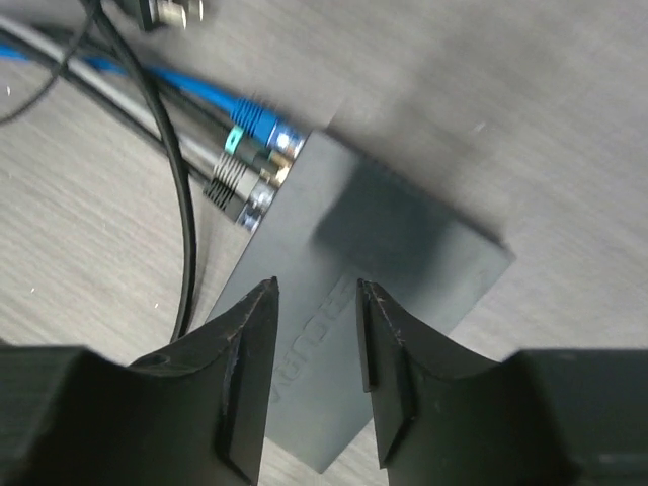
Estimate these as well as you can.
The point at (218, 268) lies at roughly 22.3 centimeters from the camera.
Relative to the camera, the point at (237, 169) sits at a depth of 18.6 centimeters.
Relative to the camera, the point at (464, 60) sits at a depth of 16.5 centimeters.
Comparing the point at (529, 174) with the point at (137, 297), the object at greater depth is the point at (137, 297).
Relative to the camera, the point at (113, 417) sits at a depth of 4.3 centimeters.
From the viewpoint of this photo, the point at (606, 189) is 16.8 centimeters away.
